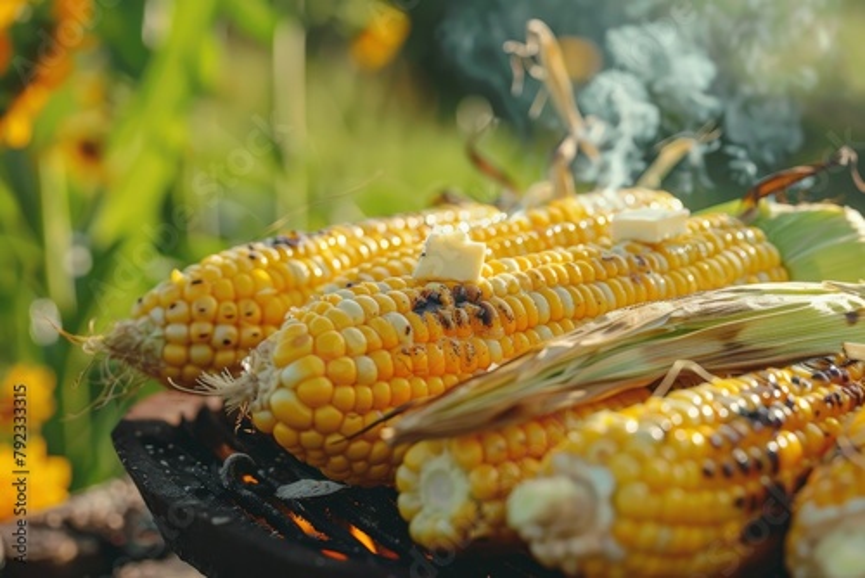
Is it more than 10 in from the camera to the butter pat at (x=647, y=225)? yes
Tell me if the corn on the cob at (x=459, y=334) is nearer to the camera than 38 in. yes
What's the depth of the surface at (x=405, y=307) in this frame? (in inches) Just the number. 21.4
